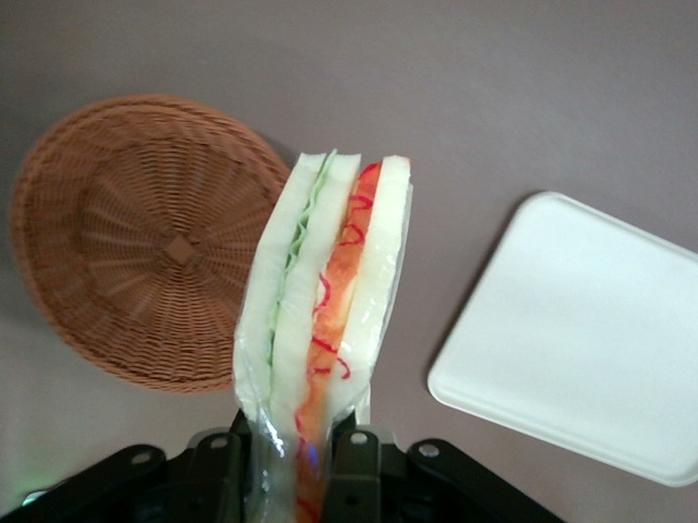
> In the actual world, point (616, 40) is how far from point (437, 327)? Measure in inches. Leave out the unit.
12.7
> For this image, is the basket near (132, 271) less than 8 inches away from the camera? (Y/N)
N
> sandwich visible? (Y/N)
Y
